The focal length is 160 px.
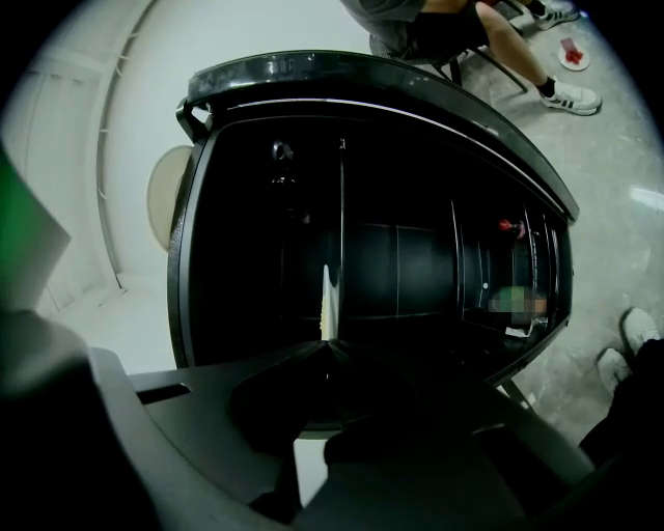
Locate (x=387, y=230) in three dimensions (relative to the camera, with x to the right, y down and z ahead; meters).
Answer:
(0.165, -0.100, 0.451)

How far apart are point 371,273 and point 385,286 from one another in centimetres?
5.8

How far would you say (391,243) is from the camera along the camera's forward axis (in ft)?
1.483

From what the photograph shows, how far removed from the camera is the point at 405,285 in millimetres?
450

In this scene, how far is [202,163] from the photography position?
0.411 feet

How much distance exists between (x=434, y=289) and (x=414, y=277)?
0.088 m

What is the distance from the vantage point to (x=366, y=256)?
444mm

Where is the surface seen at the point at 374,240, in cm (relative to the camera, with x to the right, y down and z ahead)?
(12.1, -7.0, 44.7)

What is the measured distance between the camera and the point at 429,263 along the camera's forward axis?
46.0cm

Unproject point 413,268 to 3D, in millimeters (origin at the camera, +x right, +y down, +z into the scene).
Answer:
(251, 13, 455)

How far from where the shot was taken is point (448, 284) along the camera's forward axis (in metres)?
0.461

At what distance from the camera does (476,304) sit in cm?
47.4

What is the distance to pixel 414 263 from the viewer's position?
456 millimetres

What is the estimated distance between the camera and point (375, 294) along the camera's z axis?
441mm
